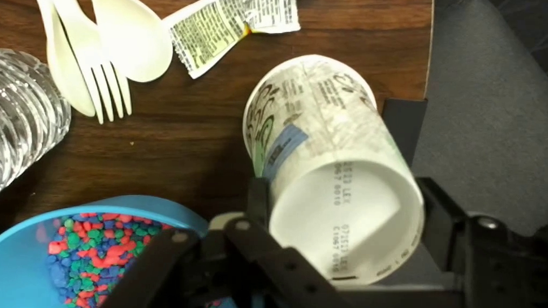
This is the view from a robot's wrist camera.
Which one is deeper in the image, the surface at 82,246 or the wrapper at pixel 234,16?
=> The surface at 82,246.
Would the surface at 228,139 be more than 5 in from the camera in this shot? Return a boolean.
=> True
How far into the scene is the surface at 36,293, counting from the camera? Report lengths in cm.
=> 27.0 cm.
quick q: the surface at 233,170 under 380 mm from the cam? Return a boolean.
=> True
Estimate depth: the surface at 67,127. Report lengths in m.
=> 0.243 m.
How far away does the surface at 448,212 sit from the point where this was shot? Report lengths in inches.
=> 5.3 in.
